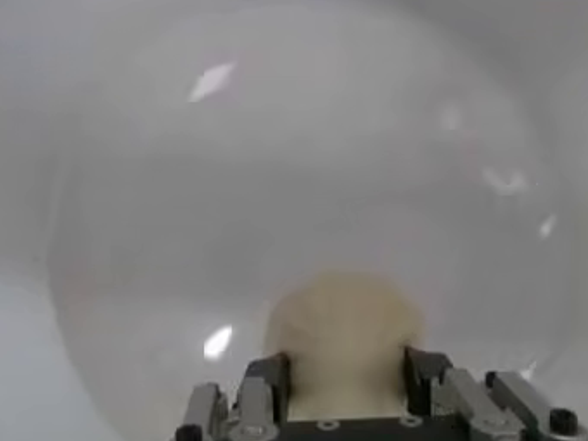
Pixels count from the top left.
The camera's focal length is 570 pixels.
Tell me if the surface at [161, 329] is nearer to the camera than 19 inches. Format: JSON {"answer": true}
i need the depth for the surface at [76, 346]
In inches, please. Format: JSON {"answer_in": 13.7}
depth of the surface at [301, 184]
In inches, please. Format: JSON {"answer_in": 14.3}
How far is the surface at [56, 191] from me, looking through this camera? In inches, please. Format: JSON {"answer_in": 14.1}
Tell me how far into the scene the surface at [568, 95] sits, measured from the camera. In inches, please. Format: JSON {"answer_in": 15.0}
Could you estimate how far the surface at [76, 172] is from the camera? In inches, please. Format: JSON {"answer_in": 14.0}
Where along the depth axis is the surface at [312, 11], counting from the camera? In inches, please. Format: JSON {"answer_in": 14.3}
